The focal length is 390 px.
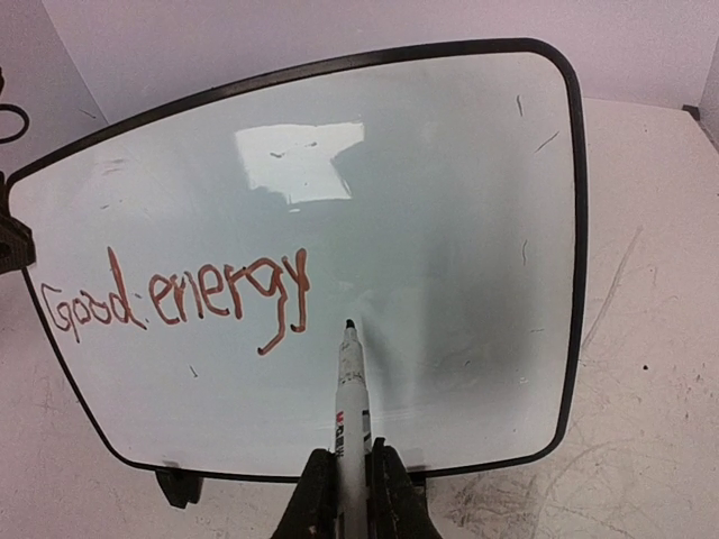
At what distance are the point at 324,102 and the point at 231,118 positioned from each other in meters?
0.037

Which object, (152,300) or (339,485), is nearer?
(339,485)

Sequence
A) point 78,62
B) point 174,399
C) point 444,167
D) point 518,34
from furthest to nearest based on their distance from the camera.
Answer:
point 78,62, point 518,34, point 174,399, point 444,167

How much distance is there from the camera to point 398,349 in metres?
0.168

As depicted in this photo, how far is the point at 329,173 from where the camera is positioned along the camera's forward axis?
5.71 inches

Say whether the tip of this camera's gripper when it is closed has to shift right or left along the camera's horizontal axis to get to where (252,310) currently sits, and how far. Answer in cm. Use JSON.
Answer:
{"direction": "left", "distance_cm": 4.7}

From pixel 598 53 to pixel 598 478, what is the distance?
52.9 cm

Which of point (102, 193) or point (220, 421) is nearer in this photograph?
point (102, 193)

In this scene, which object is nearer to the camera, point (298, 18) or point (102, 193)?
point (102, 193)

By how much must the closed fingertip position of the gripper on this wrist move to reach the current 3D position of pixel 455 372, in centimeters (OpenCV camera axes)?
(4.5, -0.5, 7.5)

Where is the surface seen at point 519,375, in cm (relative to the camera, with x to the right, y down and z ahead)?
(7.9, 4.9, 16.6)

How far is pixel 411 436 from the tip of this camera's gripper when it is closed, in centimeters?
10.0

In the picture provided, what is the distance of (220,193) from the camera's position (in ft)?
0.498

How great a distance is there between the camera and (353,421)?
101 mm

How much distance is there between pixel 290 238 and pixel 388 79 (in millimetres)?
73

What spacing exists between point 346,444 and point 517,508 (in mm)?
171

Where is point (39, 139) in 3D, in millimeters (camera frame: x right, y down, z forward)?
(-643, -272, 588)

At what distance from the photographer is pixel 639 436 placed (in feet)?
0.629

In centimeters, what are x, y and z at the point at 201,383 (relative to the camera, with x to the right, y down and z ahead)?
(-7.9, 5.9, 18.7)

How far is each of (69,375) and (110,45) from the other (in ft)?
2.290

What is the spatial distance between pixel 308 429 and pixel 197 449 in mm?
79

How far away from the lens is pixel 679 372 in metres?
0.207

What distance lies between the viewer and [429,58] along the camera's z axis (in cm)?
12.5

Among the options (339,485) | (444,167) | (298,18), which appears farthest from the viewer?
(298,18)

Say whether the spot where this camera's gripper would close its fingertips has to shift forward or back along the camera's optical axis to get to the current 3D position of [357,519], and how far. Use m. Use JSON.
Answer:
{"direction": "back", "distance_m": 0.025}

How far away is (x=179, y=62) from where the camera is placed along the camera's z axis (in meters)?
0.592

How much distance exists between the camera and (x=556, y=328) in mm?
156
